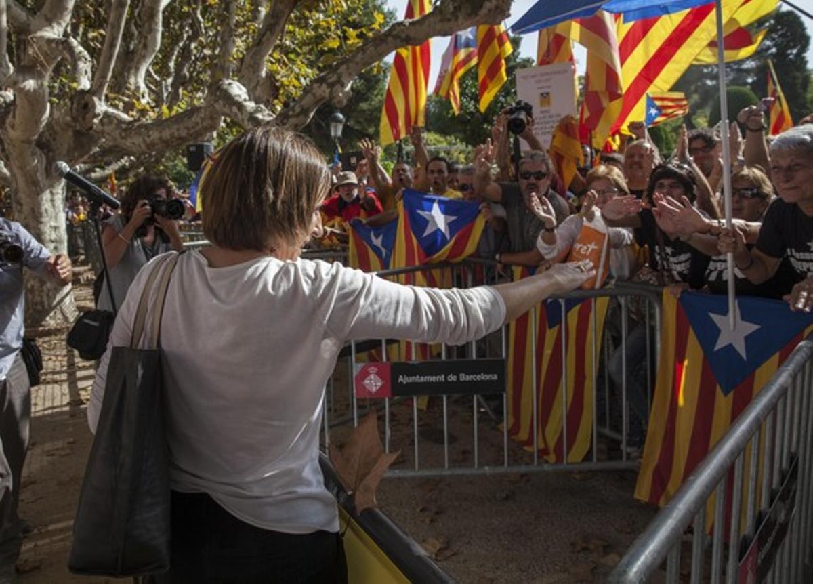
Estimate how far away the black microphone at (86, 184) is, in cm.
348.4
